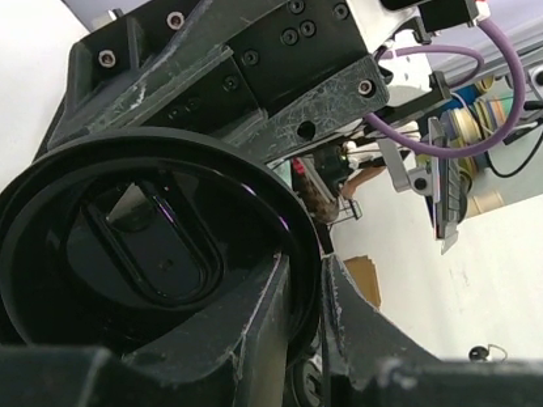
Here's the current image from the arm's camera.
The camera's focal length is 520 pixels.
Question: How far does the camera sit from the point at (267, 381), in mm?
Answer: 101

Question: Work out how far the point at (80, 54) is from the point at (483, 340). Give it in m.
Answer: 2.996

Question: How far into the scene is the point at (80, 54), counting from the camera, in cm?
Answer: 19.9

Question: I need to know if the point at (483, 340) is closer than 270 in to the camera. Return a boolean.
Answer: true

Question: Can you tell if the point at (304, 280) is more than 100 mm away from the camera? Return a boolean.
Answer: true

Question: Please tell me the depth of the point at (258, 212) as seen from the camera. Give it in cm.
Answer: 13.7

